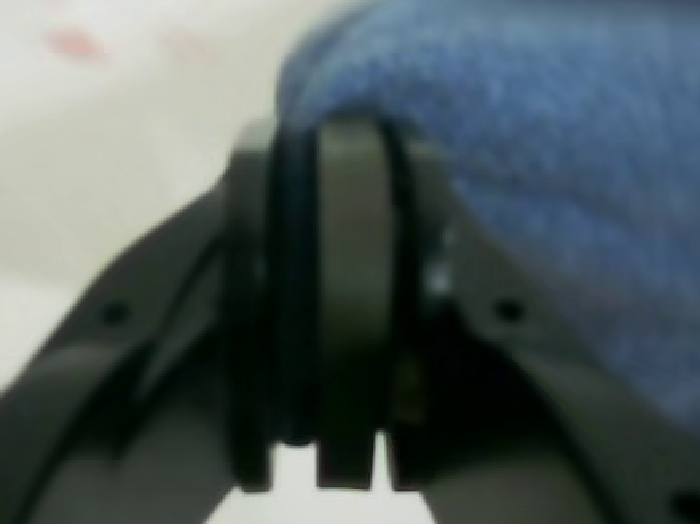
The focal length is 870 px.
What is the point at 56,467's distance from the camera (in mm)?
66

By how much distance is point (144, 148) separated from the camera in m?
0.348

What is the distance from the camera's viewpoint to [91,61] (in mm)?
368

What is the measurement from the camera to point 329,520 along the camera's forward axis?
0.948 feet

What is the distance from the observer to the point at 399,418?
99 mm

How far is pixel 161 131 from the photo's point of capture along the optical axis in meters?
0.347

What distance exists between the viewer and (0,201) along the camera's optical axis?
0.373m

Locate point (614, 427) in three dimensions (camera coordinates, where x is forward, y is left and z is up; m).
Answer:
(0.070, -0.021, -0.013)

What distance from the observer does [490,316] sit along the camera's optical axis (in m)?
0.085

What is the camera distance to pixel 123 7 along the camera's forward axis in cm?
36.6

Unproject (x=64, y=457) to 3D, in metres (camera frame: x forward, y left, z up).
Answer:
(0.067, 0.022, -0.015)
